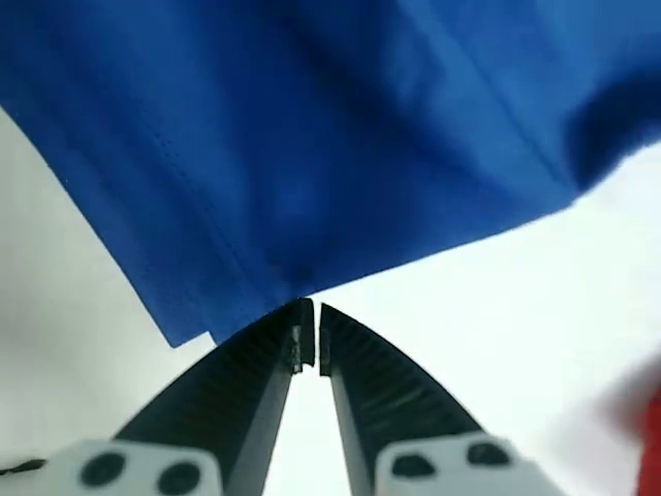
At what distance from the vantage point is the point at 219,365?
10.1 cm

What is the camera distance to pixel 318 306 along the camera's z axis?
13.5 cm

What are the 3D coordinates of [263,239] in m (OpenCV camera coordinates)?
(-0.021, -0.003, 0.127)

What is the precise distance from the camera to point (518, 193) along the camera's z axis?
4.64 inches

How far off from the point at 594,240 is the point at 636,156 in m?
0.02

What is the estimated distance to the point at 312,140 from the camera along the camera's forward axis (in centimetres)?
11.5

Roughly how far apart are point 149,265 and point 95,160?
31mm

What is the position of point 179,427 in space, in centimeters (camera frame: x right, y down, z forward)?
(-2.8, 3.2, 8.3)

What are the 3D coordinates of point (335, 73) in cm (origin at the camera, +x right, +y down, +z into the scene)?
(-0.1, -4.0, 10.7)

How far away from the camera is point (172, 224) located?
0.13 metres

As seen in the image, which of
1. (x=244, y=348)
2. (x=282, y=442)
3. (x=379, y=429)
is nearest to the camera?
(x=379, y=429)

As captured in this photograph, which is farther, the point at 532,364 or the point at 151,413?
the point at 532,364

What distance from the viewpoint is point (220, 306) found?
0.14 m

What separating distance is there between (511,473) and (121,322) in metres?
0.12

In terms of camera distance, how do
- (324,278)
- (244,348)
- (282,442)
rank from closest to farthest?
(244,348), (324,278), (282,442)

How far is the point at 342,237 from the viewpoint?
0.414ft

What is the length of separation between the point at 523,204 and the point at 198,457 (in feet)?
0.31

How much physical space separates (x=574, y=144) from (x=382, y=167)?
0.153ft

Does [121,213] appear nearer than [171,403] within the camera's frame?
No

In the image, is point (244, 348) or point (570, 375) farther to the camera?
point (570, 375)

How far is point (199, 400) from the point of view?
0.09 meters

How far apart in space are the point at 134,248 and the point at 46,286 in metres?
0.03

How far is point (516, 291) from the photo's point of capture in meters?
0.13
